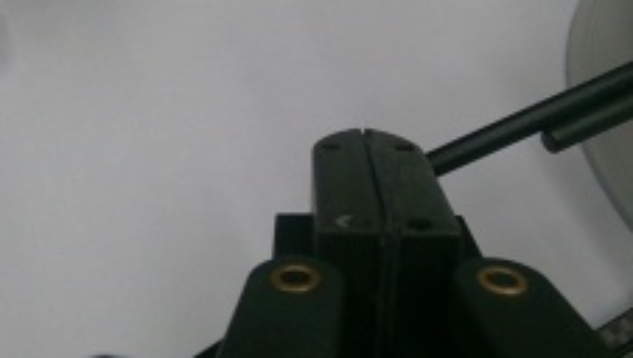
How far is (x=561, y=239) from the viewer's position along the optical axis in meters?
0.15

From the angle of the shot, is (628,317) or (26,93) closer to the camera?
(628,317)

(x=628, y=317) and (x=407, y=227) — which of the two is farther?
(x=628, y=317)

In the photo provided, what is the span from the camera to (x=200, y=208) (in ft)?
0.52

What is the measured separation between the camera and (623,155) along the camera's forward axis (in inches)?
6.24

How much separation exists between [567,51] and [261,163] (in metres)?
0.10

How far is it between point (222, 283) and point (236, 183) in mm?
27

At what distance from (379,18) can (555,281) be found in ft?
0.30

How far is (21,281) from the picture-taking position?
0.498 ft

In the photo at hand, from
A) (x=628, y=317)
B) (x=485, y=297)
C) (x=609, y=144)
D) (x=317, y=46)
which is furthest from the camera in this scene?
(x=317, y=46)

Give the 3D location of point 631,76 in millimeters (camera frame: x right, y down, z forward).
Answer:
(49, -16, 95)

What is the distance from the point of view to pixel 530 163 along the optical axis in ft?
0.53

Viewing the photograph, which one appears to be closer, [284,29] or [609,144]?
[609,144]

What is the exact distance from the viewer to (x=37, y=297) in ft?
0.49

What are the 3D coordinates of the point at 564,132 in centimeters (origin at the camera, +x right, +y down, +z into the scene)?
(4.0, -0.8, 9.9)

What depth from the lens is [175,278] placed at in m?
0.15

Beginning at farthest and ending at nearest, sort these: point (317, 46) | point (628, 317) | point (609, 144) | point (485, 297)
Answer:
point (317, 46) → point (609, 144) → point (628, 317) → point (485, 297)

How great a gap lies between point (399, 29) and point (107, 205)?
0.10 meters

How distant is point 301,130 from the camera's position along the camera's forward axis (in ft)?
0.55

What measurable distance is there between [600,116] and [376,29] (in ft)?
0.32

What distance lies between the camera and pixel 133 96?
0.17 m

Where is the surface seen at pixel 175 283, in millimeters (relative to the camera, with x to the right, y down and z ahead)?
(-35, 25, 150)

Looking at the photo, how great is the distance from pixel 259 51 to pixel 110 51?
0.05 meters
